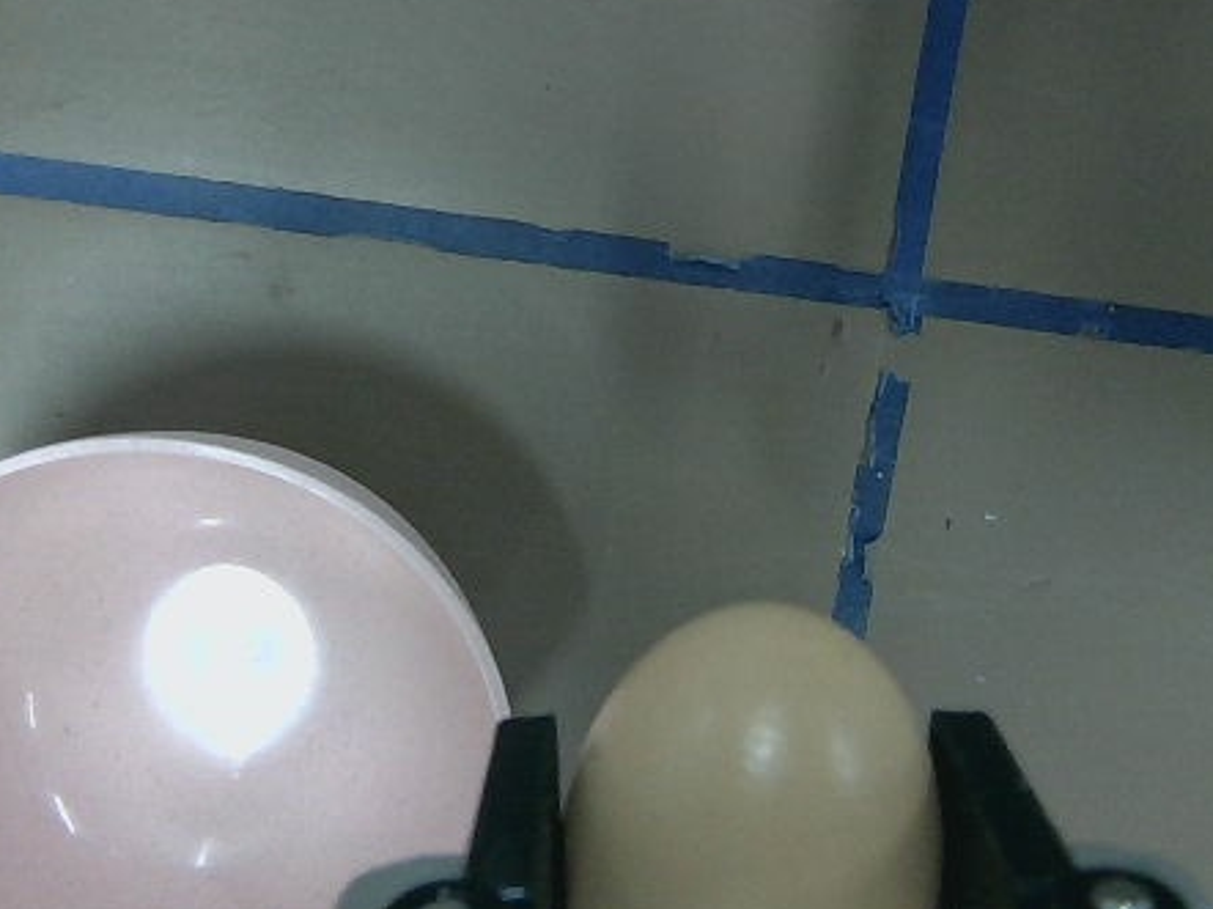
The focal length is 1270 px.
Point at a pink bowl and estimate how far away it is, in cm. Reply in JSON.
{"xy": [135, 687], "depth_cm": 32.1}
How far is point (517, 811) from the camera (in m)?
0.13
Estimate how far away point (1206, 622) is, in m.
0.35
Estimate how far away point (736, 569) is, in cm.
33.8
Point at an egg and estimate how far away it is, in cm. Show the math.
Position in the image: (753, 811)
Edge pixels: (569, 797), (934, 797)
Apparent size = 934 - 569 = 365 px
Real size ≈ 4.1 cm
Depth = focal length · real size / apparent size = 1270 · 4.1 / 365 = 14.3 cm
